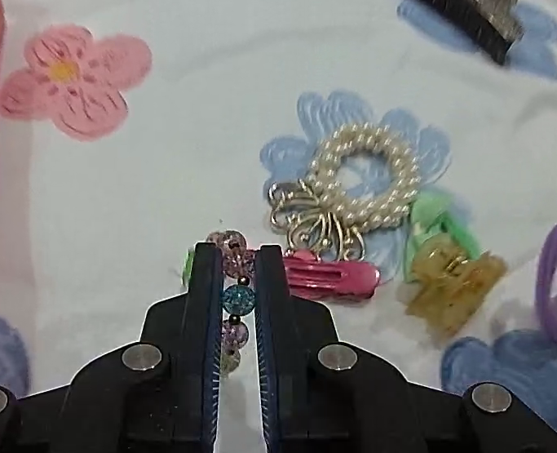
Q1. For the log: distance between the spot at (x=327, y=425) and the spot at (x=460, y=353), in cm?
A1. Somewhere around 14.8cm.

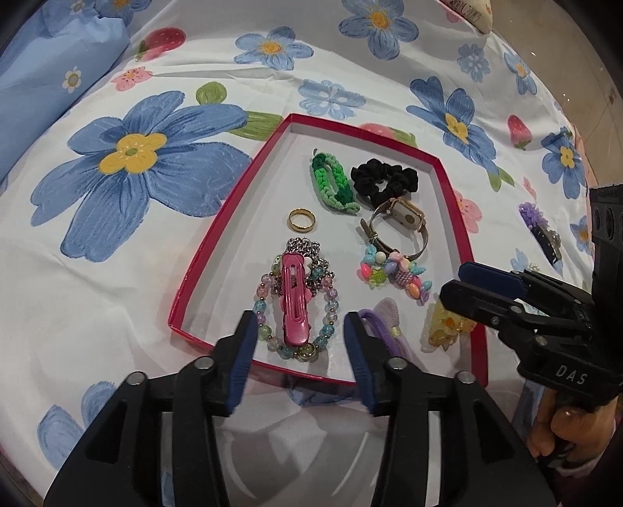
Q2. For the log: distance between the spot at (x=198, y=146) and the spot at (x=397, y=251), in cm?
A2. Somewhere around 22.1cm.

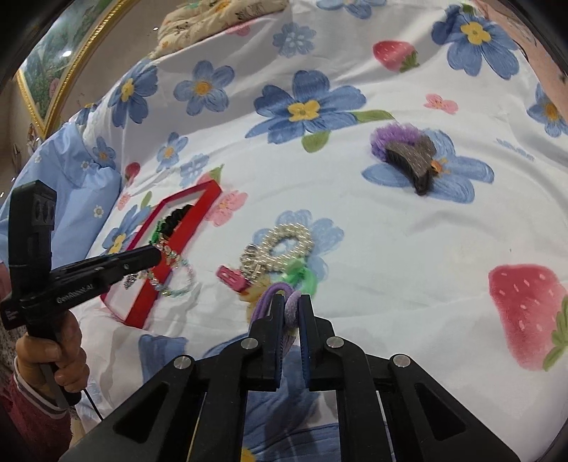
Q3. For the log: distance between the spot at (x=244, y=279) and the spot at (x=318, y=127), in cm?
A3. Somewhere around 33.2cm.

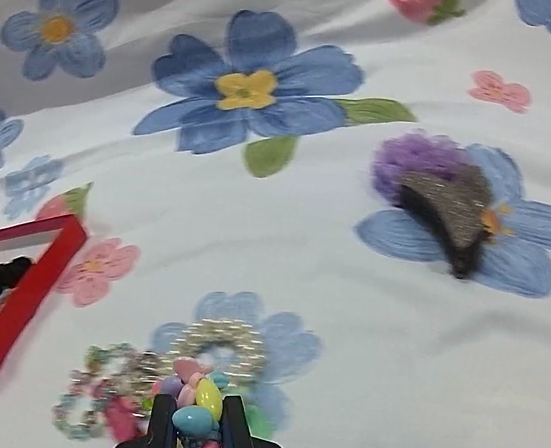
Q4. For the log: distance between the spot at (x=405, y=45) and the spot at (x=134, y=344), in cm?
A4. Somewhere around 48.0cm.

